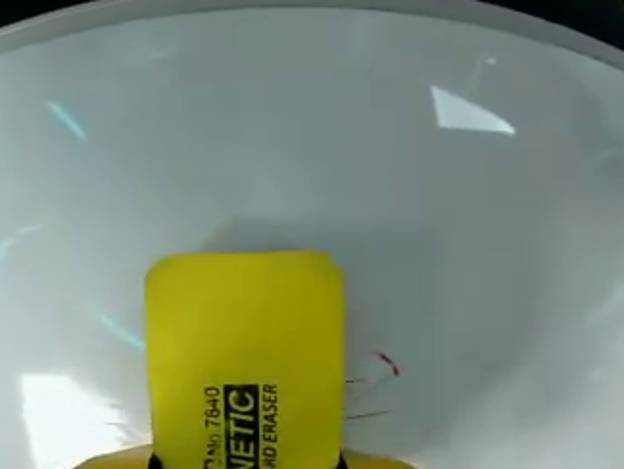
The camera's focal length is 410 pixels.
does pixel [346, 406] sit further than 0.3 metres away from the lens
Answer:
Nope.
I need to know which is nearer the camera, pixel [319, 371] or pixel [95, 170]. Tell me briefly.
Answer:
Pixel [319, 371], it seems.
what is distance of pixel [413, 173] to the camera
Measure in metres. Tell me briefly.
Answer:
Estimated at 0.135 metres.
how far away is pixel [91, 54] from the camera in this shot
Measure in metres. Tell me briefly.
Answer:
It's 0.125 metres away.
